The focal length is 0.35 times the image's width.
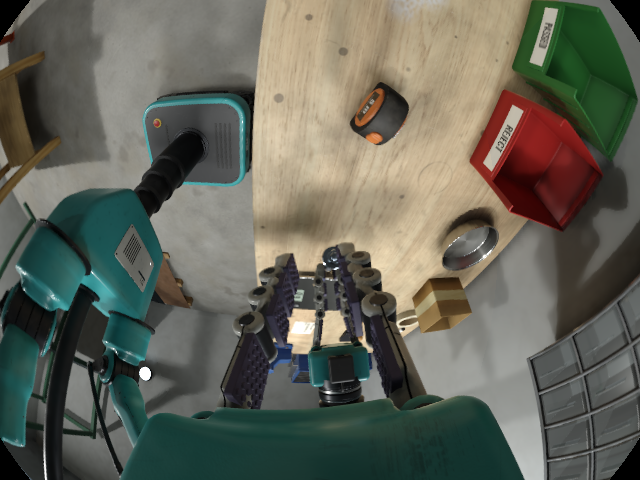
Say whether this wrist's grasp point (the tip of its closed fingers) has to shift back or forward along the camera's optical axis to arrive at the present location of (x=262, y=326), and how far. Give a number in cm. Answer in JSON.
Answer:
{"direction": "back", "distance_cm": 5.6}

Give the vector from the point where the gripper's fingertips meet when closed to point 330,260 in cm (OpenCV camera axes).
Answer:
(1.4, 0.1, 11.9)

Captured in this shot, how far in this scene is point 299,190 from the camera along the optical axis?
35.0 centimetres

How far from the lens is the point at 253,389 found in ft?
0.23

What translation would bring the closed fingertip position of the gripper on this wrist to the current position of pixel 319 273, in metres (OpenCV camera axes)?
(0.001, 0.027, 0.185)

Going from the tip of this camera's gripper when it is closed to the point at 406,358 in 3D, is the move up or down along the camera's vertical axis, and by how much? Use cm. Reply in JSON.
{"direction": "down", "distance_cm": 1.7}

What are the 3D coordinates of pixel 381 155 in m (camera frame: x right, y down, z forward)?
(0.090, -0.123, 0.306)

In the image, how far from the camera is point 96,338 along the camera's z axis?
194.3 cm

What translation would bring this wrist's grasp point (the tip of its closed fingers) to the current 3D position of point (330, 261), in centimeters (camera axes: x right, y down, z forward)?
(1.4, 0.3, 11.9)

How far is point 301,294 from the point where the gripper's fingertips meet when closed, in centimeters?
42.7

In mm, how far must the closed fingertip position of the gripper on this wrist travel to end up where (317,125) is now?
213

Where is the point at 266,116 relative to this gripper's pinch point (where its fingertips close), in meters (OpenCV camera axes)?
(-0.067, -0.182, 0.110)

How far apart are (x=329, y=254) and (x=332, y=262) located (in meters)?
0.01

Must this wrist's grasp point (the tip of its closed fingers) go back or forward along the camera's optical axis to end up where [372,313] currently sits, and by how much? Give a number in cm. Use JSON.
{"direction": "back", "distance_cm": 6.4}

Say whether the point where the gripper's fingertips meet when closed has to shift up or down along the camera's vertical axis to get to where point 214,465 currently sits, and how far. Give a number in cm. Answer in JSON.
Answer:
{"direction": "down", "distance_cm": 2.0}

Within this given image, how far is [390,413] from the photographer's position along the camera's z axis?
3.5 centimetres

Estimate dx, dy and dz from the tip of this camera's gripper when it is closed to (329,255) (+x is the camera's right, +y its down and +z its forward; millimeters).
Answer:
(13, -4, 120)

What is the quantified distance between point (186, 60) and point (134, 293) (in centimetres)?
110.2

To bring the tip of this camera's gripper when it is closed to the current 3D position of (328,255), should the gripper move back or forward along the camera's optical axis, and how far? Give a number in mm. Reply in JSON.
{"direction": "forward", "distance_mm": 120}
